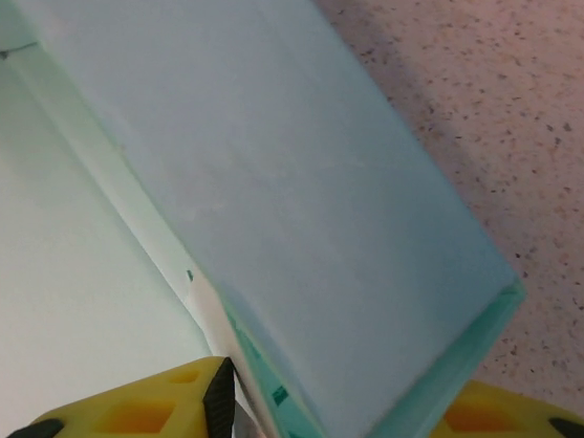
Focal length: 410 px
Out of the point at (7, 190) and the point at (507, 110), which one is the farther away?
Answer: the point at (507, 110)
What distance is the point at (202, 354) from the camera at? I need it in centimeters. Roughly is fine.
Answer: 15 centimetres
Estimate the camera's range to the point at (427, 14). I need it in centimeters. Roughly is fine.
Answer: 19 centimetres
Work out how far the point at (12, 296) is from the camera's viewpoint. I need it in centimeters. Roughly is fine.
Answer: 14 centimetres
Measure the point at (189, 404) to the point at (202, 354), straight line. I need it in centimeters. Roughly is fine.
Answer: 9 centimetres
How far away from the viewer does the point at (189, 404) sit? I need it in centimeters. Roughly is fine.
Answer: 7 centimetres
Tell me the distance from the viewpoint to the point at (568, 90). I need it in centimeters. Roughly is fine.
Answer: 19 centimetres
